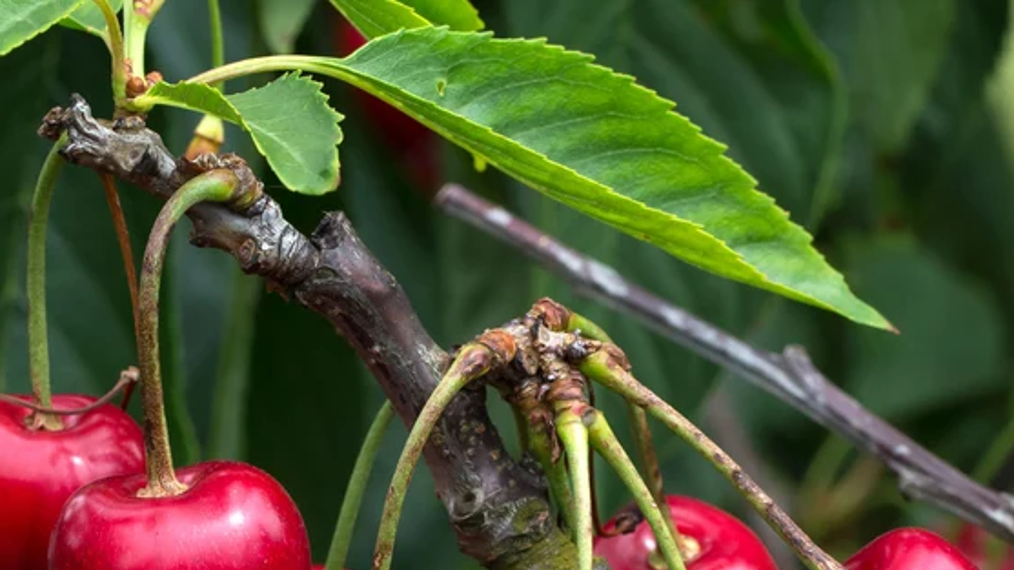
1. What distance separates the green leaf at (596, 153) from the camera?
Roughly 263 mm.
